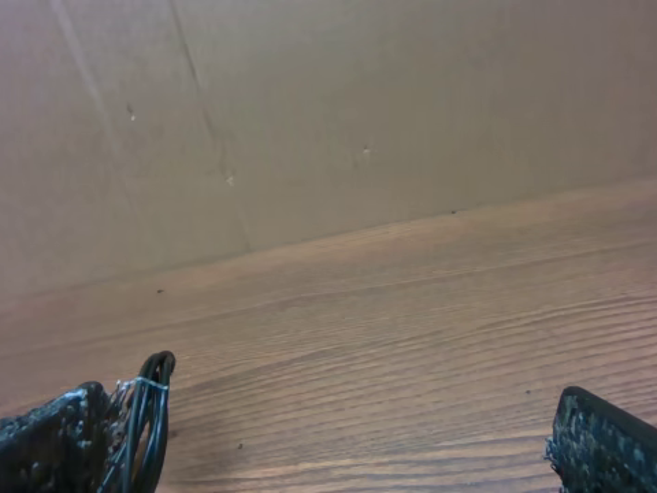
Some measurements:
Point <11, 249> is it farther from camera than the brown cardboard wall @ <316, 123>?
yes
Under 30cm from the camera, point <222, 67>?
no
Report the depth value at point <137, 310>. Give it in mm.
577mm
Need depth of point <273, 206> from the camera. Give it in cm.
63.5cm
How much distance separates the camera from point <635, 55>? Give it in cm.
53.0cm
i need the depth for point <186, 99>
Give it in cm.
58.0cm
